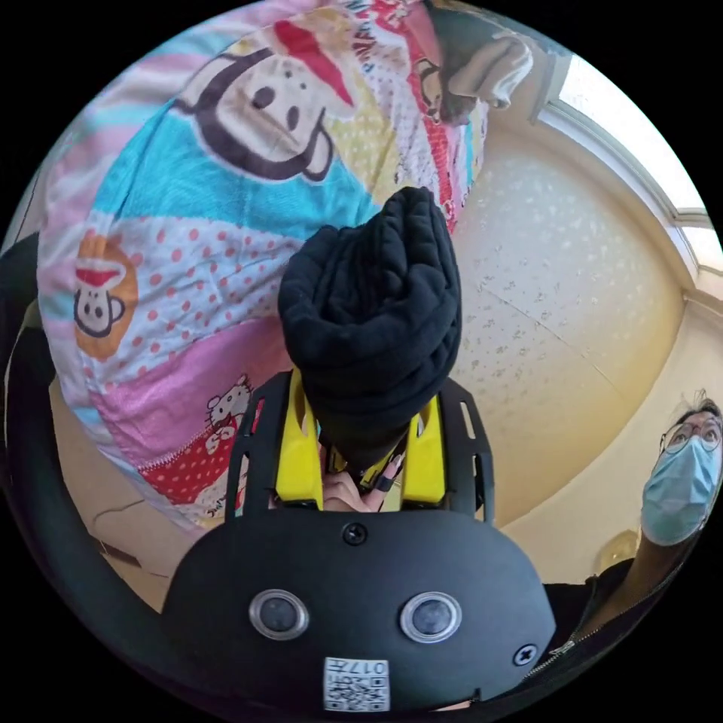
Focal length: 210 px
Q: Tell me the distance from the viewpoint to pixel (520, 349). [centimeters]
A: 152.9 cm.
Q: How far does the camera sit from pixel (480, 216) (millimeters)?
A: 1262 mm.
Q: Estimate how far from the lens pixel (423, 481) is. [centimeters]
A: 6.5 cm.
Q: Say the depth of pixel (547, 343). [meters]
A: 1.400 m.
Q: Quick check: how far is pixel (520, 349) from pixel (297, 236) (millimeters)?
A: 1918 mm.
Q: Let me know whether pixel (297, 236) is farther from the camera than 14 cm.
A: Yes.
